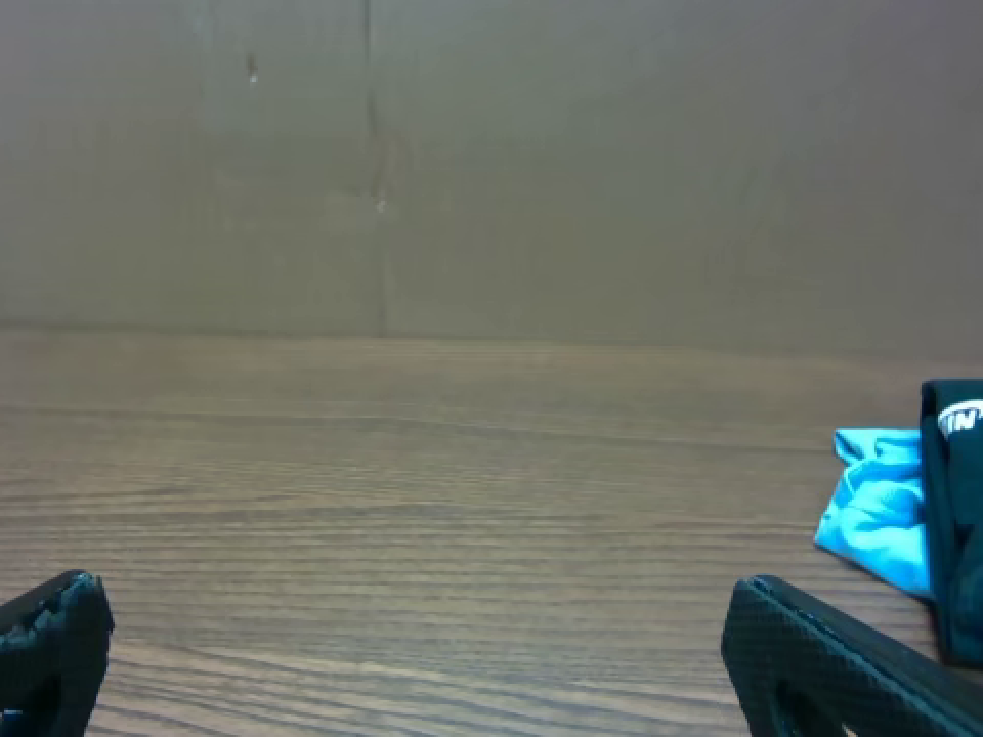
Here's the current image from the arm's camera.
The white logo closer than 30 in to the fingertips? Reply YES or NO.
YES.
